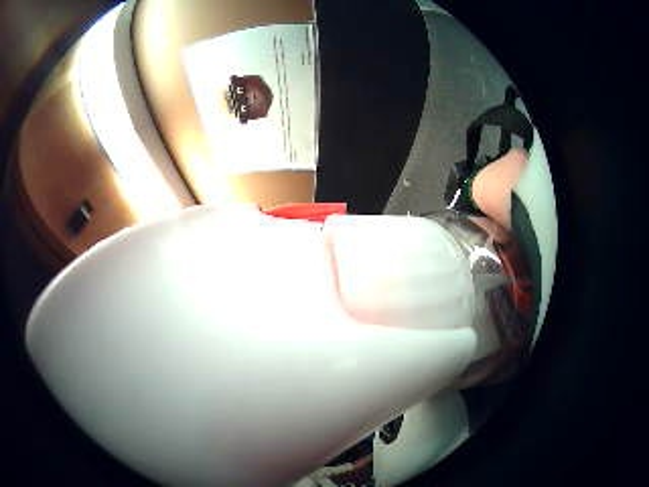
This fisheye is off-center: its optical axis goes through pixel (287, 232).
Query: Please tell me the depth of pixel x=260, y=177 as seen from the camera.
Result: ~14.8 inches.
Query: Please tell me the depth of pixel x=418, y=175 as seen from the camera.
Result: ~10.2 inches.
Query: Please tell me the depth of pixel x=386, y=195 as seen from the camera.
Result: ~14.7 inches.
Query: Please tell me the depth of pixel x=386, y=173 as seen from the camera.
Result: ~12.6 inches.
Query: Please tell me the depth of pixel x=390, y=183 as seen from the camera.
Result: ~13.4 inches.
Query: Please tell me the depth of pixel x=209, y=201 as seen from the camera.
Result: ~17.4 inches.
